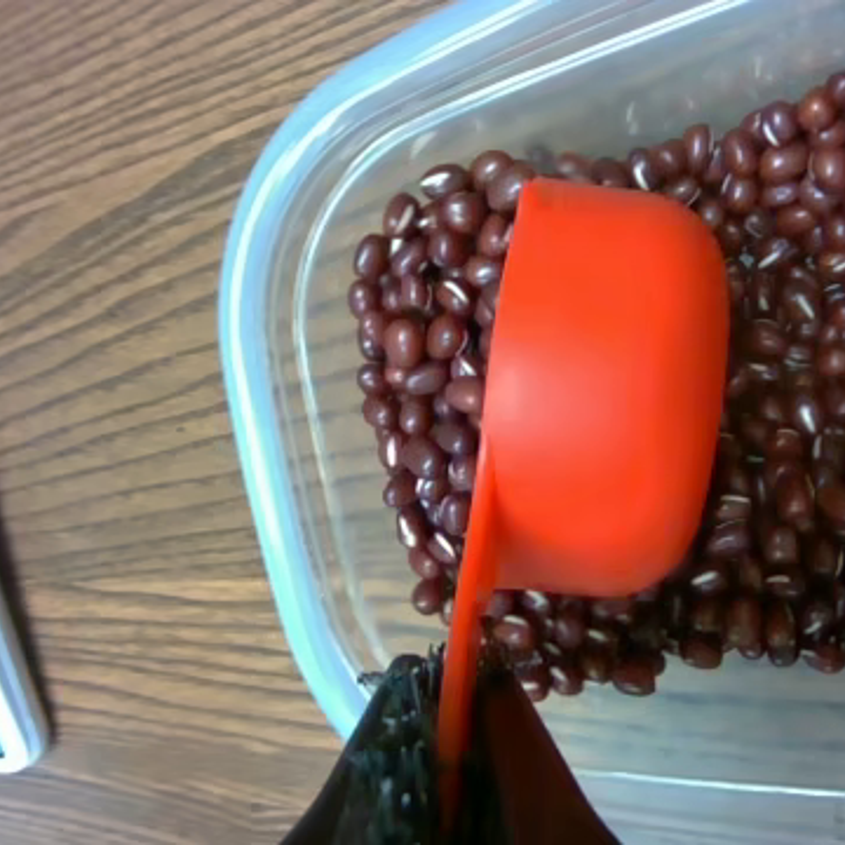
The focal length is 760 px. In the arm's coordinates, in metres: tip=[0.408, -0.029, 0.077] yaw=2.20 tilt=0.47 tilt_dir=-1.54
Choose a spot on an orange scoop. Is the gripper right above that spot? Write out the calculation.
Orange scoop: pixel (609, 341)
Spot straight below the gripper: (560, 587)
Gap right in the image: about 0.013 m
Gap up in the image: about 0.044 m
Image right, in the arm's axes = (cos(yaw), sin(yaw)) = (cos(2.20), sin(2.20)) = (-0.589, 0.808)
Image up, in the arm's axes = (-sin(yaw), cos(yaw)) = (-0.808, -0.589)
Move = gap right * image right + gap up * image up = 0.013 * (-0.589, 0.808) + 0.044 * (-0.808, -0.589) = (-0.043, -0.015) m
Target = tip + move = (0.408, -0.029) + (-0.043, -0.015) = (0.365, -0.044) m
Length of the move = sqrt((-0.043)^2 + (-0.015)^2) = 0.046 m
Lined up (within 0.02 m)? 0.046 >= 0.02, so no
